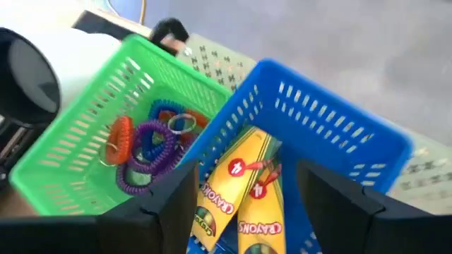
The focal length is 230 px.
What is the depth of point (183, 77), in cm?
19.0
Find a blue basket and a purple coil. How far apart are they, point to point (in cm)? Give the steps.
Blue basket: pixel (330, 134), depth ≈ 18.2 cm
Purple coil: pixel (154, 125), depth ≈ 19.5 cm
Gap across the image ≈ 14.5 cm
Depth gap = 19.5 − 18.2 = 1.3 cm
Total distance = √(gap across the image² + depth gap²) = √(14.5² + 1.3²) = 14.6 cm
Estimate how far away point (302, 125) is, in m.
0.196
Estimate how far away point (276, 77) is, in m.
0.168
